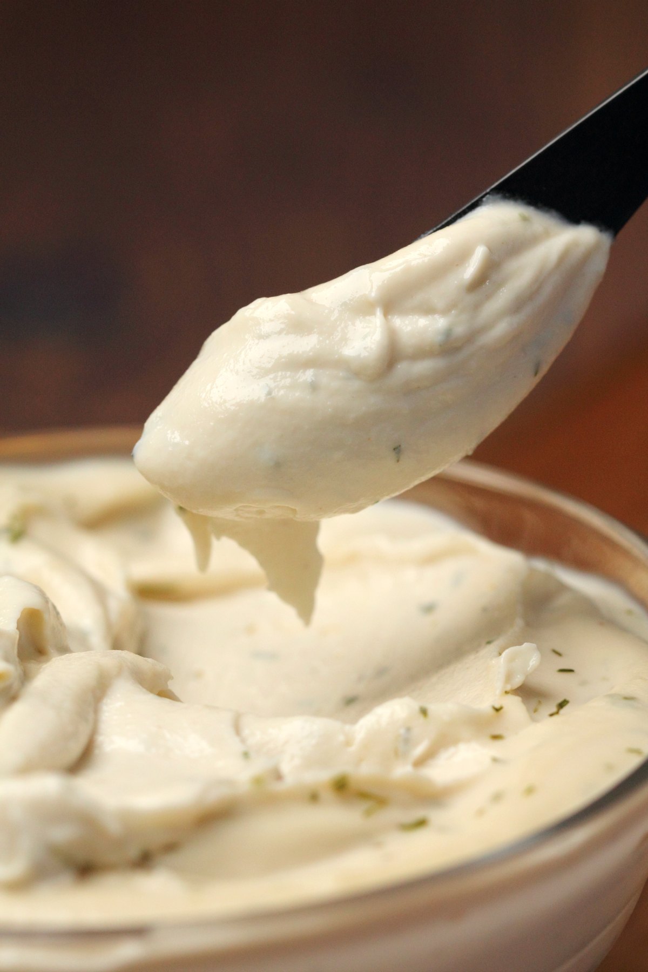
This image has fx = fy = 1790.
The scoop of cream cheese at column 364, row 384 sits 229 mm from the camera.
